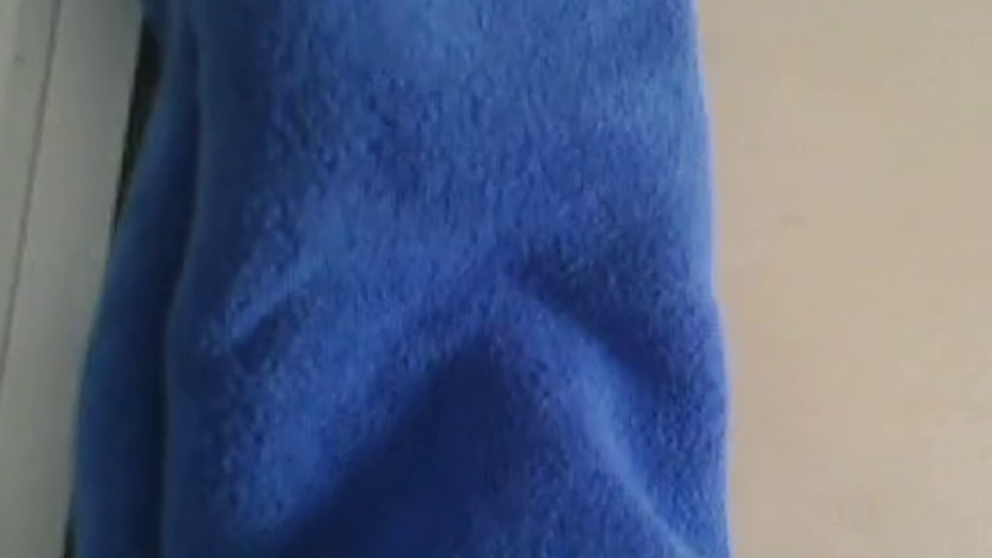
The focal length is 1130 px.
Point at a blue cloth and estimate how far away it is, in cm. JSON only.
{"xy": [405, 368], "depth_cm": 13.4}
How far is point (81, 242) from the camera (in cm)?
14.4
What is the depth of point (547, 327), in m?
0.141
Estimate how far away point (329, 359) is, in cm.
12.6
